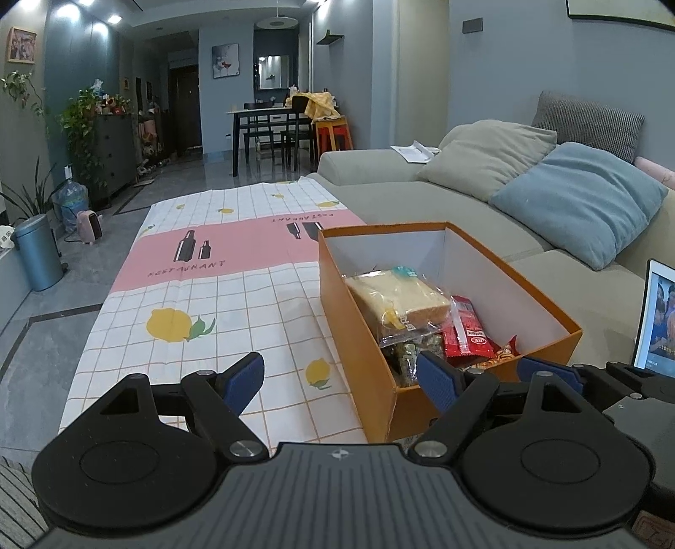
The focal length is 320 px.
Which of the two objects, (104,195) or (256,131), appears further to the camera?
(256,131)

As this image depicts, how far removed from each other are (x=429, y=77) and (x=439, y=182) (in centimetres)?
188.0

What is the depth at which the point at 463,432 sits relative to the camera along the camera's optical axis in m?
0.06

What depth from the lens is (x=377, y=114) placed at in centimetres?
228.2

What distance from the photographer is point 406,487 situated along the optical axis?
4.8 cm

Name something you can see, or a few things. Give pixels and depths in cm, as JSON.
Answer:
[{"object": "sofa", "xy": [422, 186], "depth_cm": 100.8}]

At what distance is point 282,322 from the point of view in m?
0.41

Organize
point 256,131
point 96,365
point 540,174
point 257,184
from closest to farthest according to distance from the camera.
point 96,365
point 540,174
point 257,184
point 256,131

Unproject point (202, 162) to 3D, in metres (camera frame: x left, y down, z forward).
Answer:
(1.873, -1.656, 3.806)

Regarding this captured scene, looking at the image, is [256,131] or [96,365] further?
[256,131]

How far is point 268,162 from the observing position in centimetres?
351.4

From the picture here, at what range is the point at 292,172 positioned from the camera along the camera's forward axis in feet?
9.81

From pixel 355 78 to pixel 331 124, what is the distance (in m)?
0.50

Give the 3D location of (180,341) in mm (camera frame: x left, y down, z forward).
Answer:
(206, 75, 369)

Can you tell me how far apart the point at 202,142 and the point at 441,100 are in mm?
3402

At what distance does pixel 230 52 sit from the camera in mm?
3454

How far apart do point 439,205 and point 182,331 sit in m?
0.72

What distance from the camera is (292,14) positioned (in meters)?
3.07
